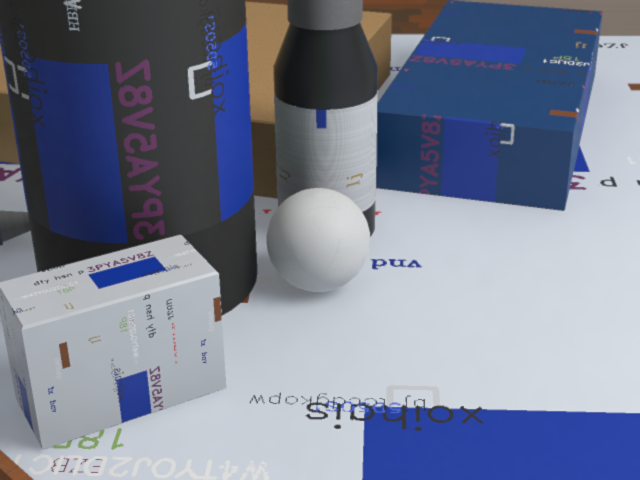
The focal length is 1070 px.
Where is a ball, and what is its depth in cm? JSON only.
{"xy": [318, 240], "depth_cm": 40.0}
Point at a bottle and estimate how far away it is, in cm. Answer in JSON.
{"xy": [326, 104], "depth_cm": 42.3}
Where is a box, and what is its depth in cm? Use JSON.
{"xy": [113, 338], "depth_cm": 33.7}
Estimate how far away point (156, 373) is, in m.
0.351
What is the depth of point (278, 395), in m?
0.366
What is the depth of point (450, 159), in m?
0.488
